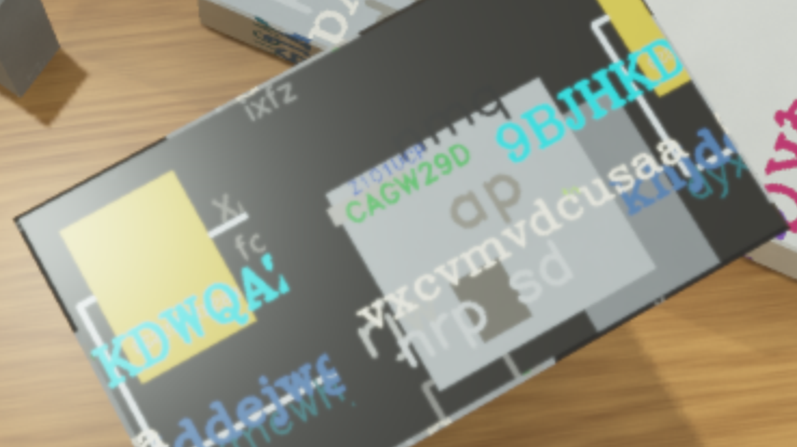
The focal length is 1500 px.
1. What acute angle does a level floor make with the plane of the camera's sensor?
12 degrees
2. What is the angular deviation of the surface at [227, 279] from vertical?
90 degrees
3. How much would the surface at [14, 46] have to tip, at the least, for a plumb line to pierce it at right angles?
90 degrees
